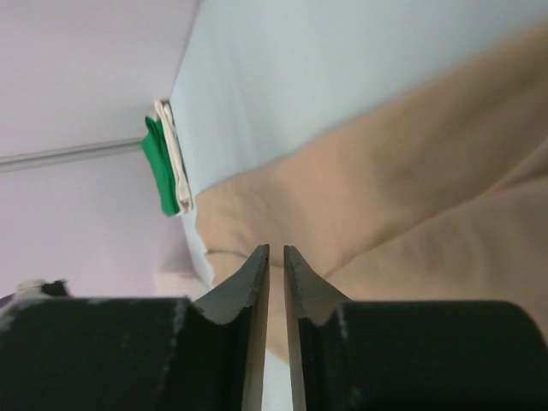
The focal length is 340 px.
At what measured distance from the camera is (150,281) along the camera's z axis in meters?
0.901

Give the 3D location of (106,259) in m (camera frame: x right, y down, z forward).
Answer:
(-0.462, 0.126, 0.855)

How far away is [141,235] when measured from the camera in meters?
0.898

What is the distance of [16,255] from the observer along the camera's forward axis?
767 millimetres

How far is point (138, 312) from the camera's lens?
3.5 centimetres

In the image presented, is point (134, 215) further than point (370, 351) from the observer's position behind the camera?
Yes

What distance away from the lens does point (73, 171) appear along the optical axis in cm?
83.2

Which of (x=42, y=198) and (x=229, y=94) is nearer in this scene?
(x=229, y=94)

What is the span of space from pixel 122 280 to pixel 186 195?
0.372 metres

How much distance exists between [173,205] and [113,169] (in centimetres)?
28.9

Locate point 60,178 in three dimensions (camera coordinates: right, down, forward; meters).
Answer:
(-0.565, -0.086, 0.818)

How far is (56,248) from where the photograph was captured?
0.805 metres

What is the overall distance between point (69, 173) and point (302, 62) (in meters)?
0.804

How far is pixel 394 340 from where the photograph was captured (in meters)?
0.034

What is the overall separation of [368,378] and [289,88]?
273 millimetres

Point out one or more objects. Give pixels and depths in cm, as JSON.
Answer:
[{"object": "white folded cloth", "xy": [177, 157], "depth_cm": 65.9}]

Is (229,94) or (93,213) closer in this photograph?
(229,94)

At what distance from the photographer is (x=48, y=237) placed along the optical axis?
0.798 metres
